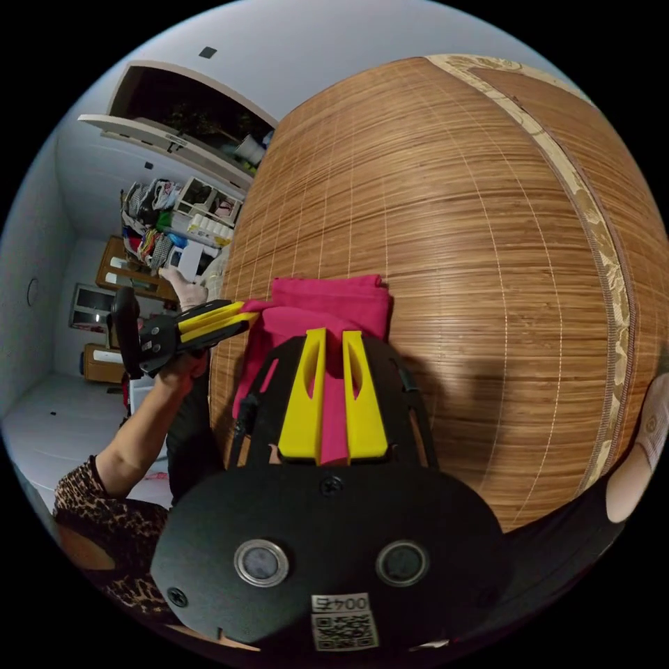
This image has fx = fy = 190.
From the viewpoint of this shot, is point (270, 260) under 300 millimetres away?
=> no
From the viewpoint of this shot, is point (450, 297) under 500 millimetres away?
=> yes
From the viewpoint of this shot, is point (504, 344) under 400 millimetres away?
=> yes
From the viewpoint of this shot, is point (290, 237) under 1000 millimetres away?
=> yes
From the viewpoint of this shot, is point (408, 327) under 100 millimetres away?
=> no
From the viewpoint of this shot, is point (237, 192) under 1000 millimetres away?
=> no
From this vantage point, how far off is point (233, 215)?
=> 2170 millimetres
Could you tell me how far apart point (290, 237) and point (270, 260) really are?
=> 84 millimetres
